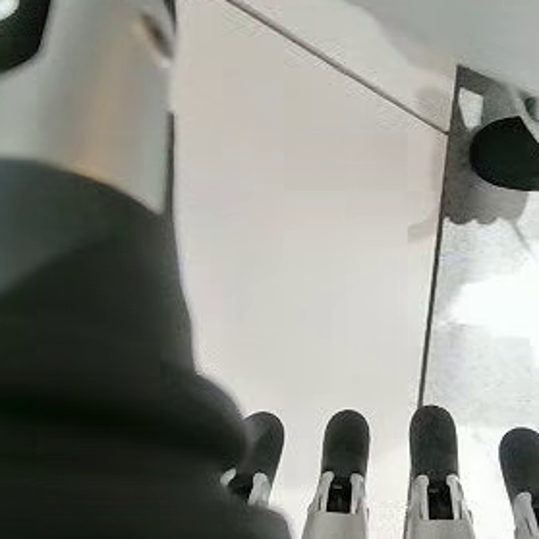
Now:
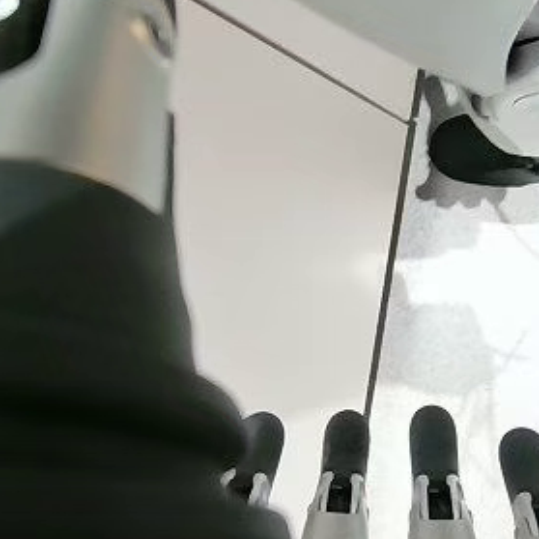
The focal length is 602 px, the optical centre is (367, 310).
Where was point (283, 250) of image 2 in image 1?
[330, 269]
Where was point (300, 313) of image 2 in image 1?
[349, 334]
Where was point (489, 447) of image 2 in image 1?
out of view
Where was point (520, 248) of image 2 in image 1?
out of view
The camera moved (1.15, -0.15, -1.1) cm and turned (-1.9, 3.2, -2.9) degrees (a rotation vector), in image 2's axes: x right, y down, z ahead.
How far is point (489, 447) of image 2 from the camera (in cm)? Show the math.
Match in image 1: out of view, so can't triangulate
Depth by eye ~ 65.8 cm
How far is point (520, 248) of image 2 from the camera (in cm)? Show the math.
Match in image 1: out of view, so can't triangulate
Depth by eye ~ 62.7 cm
